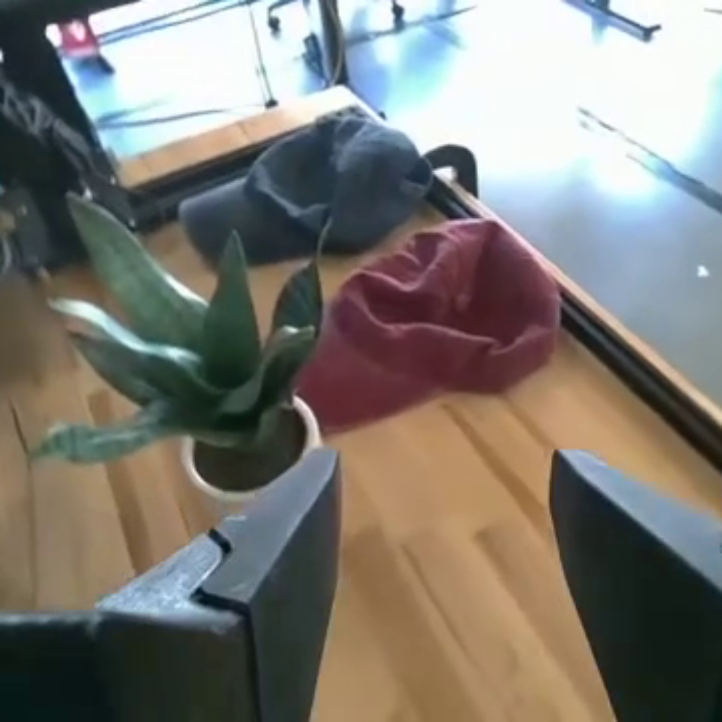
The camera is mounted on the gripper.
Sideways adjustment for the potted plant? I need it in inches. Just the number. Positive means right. -4.9
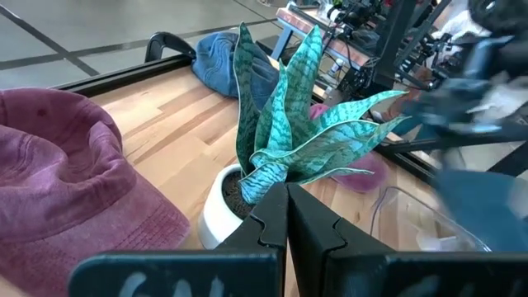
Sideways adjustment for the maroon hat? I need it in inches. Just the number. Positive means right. -6.7
